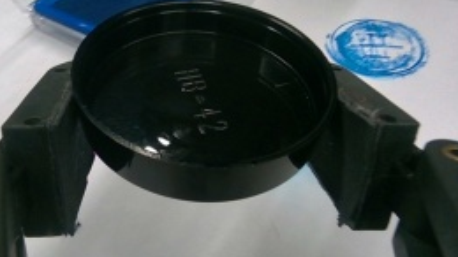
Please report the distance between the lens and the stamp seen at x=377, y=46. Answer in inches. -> 7.7 inches
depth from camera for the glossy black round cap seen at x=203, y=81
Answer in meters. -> 0.106 meters
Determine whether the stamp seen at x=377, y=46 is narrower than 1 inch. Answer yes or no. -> No
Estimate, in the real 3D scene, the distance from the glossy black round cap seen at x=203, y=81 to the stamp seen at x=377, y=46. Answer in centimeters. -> 13.3 centimeters
